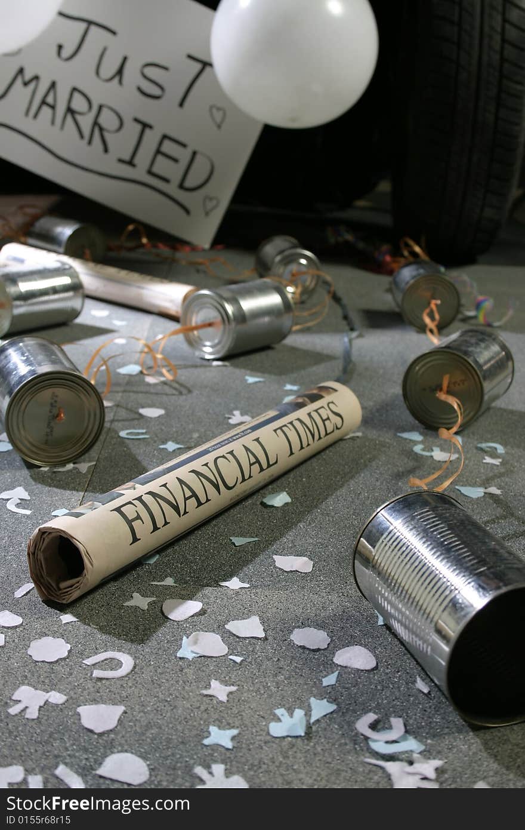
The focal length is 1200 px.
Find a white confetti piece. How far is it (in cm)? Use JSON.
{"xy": [33, 700], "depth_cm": 61.3}
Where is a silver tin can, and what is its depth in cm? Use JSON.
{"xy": [238, 318], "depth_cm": 101.1}
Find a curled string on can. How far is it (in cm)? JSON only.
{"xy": [448, 437], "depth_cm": 88.2}
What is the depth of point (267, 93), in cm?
110.4
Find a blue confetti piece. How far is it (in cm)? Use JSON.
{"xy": [397, 745], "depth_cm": 59.6}
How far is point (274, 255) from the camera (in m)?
1.249
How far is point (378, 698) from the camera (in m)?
0.625
